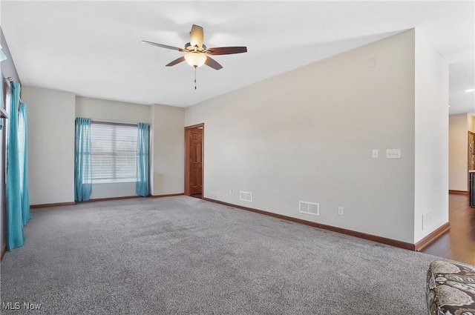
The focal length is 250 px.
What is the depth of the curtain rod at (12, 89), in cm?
324.4
